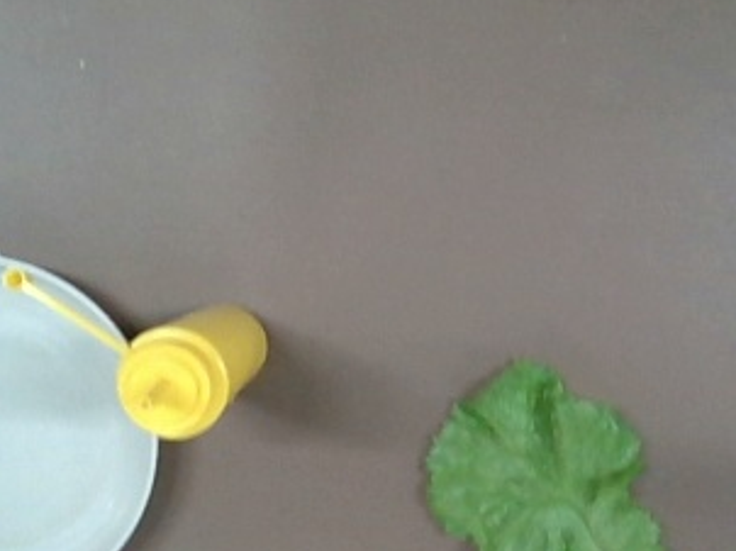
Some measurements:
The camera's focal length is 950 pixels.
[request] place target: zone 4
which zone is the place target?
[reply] the place target is zone 4.
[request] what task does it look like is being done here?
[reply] probably preparing some food
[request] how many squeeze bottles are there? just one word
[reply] one
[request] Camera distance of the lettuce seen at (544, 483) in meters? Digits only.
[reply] 0.530
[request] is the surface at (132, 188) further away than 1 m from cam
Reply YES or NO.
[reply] NO
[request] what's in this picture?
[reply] a yellow squeeze bottle with its cap attached by a strap, next to part of a pale plate and a green lettuce leaf on a grayish brown surface.
